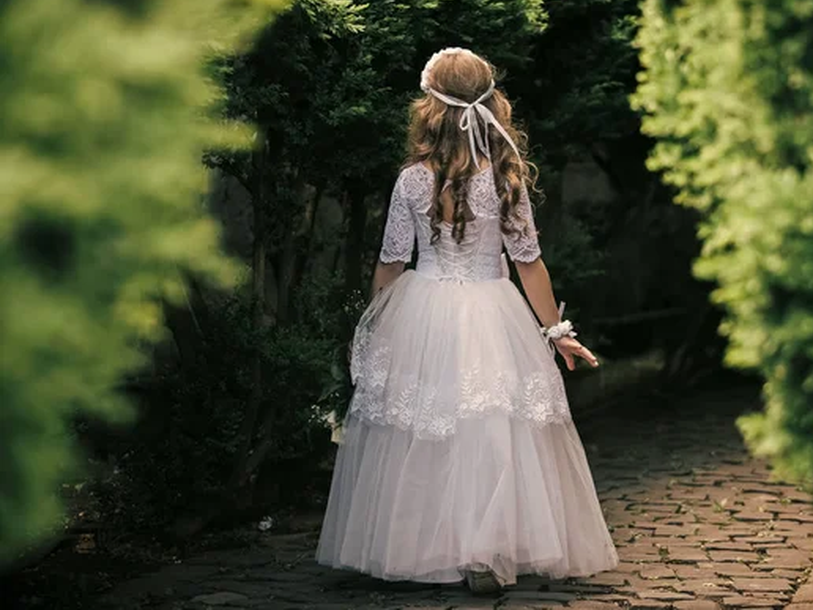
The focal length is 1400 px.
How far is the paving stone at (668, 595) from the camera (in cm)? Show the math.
Opposite edges: (636, 593), (694, 597)
Real size ≈ 23.1 cm
Size in pixels = sqrt((694 - 636)^2 + (597 - 593)^2) = 58 px
Depth = focal length * real size / size in pixels = 1400 * 23.1 / 58 = 557.6 cm
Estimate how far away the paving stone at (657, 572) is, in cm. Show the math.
Opposite edges: (638, 571), (675, 571)
Real size ≈ 15.6 cm
Size in pixels = 675 - 638 = 37 px
Depth = focal length * real size / size in pixels = 1400 * 15.6 / 37 = 590.3 cm
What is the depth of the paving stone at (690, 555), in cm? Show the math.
Opposite edges: (666, 557), (709, 558)
Real size ≈ 18.9 cm
Size in pixels = sqrt((709 - 666)^2 + (558 - 557)^2) = 43 px
Depth = focal length * real size / size in pixels = 1400 * 18.9 / 43 = 615.3 cm
